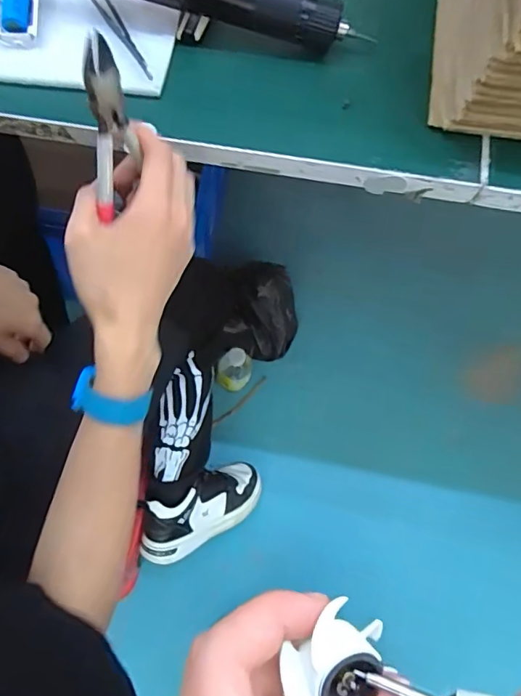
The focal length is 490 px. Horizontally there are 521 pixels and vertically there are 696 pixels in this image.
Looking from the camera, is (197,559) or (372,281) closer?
(197,559)

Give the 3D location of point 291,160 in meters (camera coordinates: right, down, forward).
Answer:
(0.020, -0.137, 0.371)

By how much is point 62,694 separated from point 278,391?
922 mm

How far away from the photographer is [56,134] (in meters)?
0.371

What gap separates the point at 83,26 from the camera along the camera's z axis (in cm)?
38.5

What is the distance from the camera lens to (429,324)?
1.113 meters

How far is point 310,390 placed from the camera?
1.158 metres

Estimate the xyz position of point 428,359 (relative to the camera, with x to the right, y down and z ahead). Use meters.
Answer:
(0.355, 0.028, 1.123)

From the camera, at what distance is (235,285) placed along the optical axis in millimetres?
977

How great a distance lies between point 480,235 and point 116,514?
3.038ft

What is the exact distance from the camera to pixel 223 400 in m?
0.997

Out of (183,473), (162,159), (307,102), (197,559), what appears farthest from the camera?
(197,559)

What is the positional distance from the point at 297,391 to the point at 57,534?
2.867 ft

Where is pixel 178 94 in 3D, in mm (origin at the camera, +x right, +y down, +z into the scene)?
(-66, -194, 380)

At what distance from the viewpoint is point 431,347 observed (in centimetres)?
111.9

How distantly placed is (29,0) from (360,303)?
0.882 metres

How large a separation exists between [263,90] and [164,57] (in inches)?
3.16

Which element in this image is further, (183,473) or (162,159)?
(183,473)

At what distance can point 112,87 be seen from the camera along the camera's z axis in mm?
278

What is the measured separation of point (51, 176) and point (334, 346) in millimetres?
706

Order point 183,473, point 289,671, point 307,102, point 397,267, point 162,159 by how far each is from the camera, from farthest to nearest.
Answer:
point 397,267 → point 183,473 → point 307,102 → point 162,159 → point 289,671

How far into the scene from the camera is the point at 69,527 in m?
0.314
